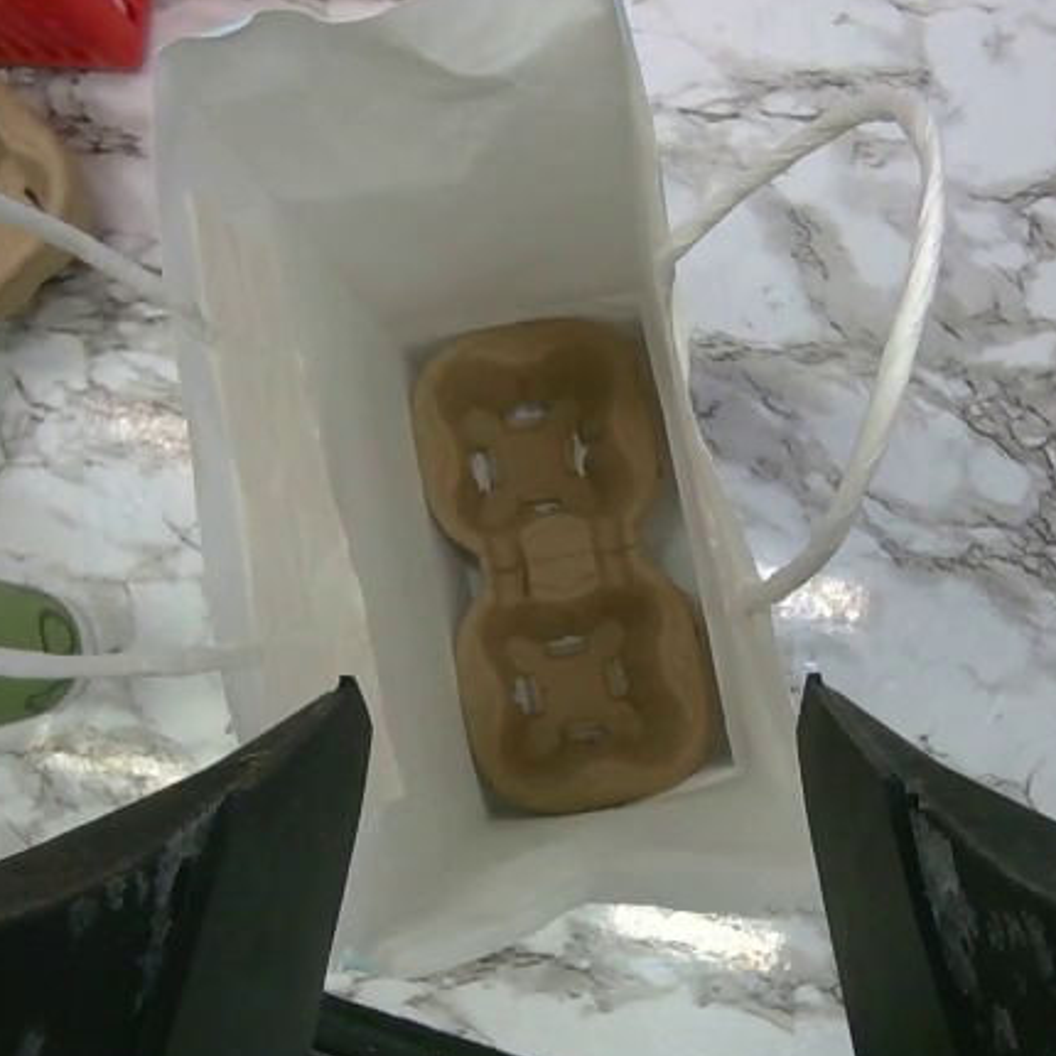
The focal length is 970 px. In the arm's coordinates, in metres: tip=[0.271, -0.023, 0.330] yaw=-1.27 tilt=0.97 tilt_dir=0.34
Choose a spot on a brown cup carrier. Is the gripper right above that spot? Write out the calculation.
Brown cup carrier: pixel (583, 676)
Where the gripper would land: (644, 686)
Gap right in the image ≈ -0.028 m
Gap up in the image ≈ 0.004 m
Image right, in the arm's axes = (cos(yaw), sin(yaw)) = (cos(-1.27), sin(-1.27)) = (0.296, -0.955)
Image up, in the arm's axes = (-sin(yaw), cos(yaw)) = (0.955, 0.296)
Move = gap right × image right + gap up × image up = -0.028 × (0.296, -0.955) + 0.004 × (0.955, 0.296) = (-0.004, 0.028) m
Goal = tip + move = (0.271, -0.023) + (-0.004, 0.028) = (0.267, 0.005) m
Distance to move = √((-0.004)² + 0.028²) = 0.028 m
Lined up (within 0.02 m)? 0.028 ≥ 0.02, so no
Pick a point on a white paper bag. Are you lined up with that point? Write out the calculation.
White paper bag: pixel (399, 182)
Where the gripper would land: (644, 686)
Gap right in the image ≈ -0.063 m
Gap up in the image ≈ 0.148 m
Image right, in the arm's axes = (cos(yaw), sin(yaw)) = (cos(-1.27), sin(-1.27)) = (0.296, -0.955)
Image up, in the arm's axes = (-sin(yaw), cos(yaw)) = (0.955, 0.296)
Move = gap right × image right + gap up × image up = -0.063 × (0.296, -0.955) + 0.148 × (0.955, 0.296) = (0.123, 0.104) m
Goal = tip + move = (0.271, -0.023) + (0.123, 0.104) = (0.394, 0.081) m
Distance to move = √(0.123² + 0.104²) = 0.161 m
Lined up (within 0.02 m)? 0.161 ≥ 0.02, so no
